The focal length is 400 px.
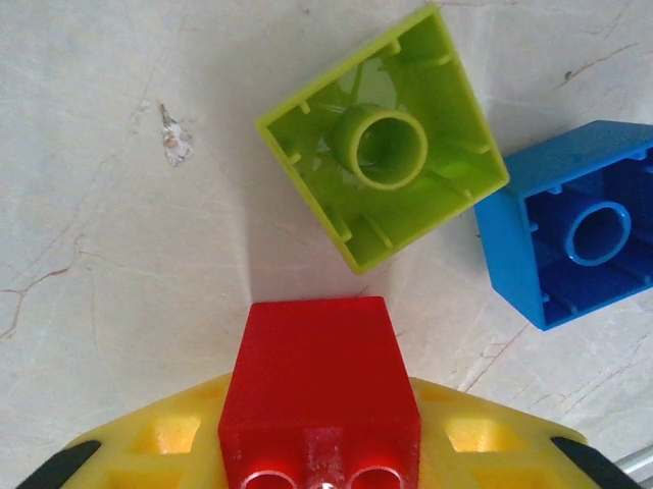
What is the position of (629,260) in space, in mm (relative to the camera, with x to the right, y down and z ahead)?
(65, 3, 83)

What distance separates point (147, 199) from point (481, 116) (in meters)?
0.066

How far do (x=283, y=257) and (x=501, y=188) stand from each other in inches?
1.90

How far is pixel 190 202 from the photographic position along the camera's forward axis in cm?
8.5

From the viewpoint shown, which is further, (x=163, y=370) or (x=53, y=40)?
(x=163, y=370)

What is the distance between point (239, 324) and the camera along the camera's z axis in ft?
0.320

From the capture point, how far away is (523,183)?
0.072 m

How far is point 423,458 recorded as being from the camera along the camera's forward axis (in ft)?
0.194

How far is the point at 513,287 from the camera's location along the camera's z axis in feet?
0.285

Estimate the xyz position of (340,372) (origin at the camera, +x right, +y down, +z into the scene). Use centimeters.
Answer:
(0.4, 2.3, 7.3)

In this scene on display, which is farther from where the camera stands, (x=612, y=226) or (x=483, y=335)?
(x=483, y=335)

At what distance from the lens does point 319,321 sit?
8.8 centimetres

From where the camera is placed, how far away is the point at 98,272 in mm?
88

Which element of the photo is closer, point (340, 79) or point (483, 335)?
point (340, 79)

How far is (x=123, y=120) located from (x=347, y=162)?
0.045 metres

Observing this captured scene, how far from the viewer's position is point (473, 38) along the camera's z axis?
0.265 feet

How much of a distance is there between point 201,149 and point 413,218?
4.5cm
